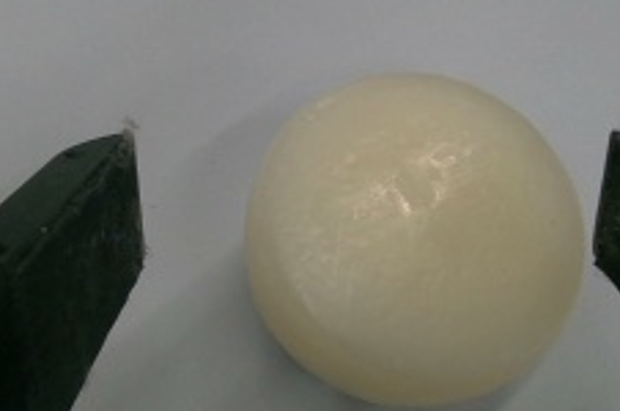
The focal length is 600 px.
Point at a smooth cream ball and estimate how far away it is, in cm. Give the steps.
Location: (415, 217)
Edge pixels: (248, 239), (582, 239)
Size in the image = 582 − 248 = 334 px
Actual size ≈ 5.8 cm
Distance = focal length × actual size ÷ size in the image = 600 × 5.8 ÷ 334 = 10.4 cm
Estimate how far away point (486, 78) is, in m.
0.17
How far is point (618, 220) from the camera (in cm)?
9.2
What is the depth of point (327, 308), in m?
0.10
